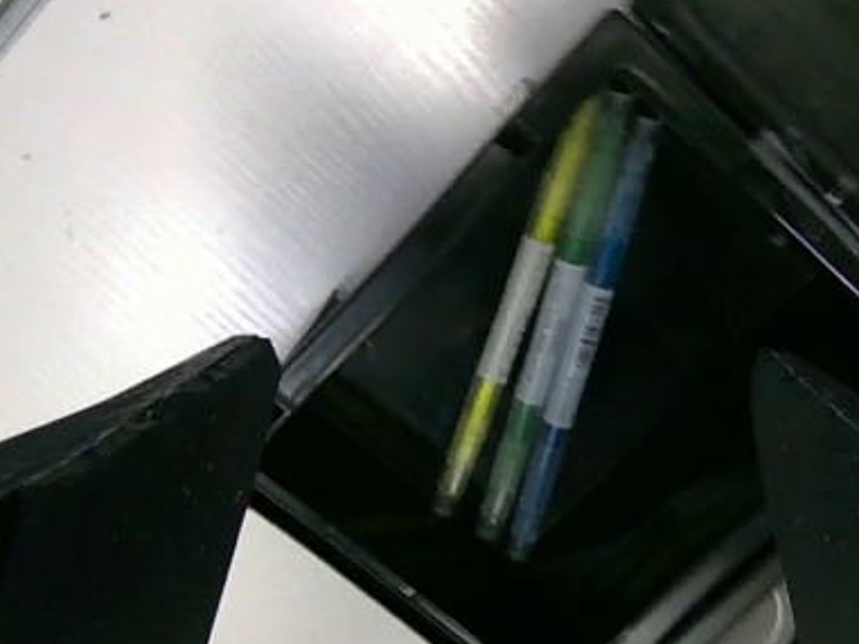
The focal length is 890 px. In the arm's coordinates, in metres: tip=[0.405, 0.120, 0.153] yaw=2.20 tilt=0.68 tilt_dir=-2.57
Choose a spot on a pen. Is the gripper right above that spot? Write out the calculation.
Pen: pixel (591, 311)
Spot straight below the gripper: (506, 232)
Error right in the picture ≈ 0.025 m
Error up in the picture ≈ -0.023 m
Picture right, in the arm's axes = (cos(yaw), sin(yaw)) = (cos(2.20), sin(2.20)) = (-0.589, 0.808)
Picture up, in the arm's axes = (-sin(yaw), cos(yaw)) = (-0.808, -0.589)
Move = error right * picture right + error up * picture up = 0.025 * (-0.589, 0.808) + (-0.023) * (-0.808, -0.589) = (0.004, 0.034) m
Goal = tip + move = (0.405, 0.120) + (0.004, 0.034) = (0.409, 0.154) m
Length of the move = sqrt(0.004^2 + 0.034^2) = 0.034 m
Lined up (within 0.02 m)? 0.034 >= 0.02, so no
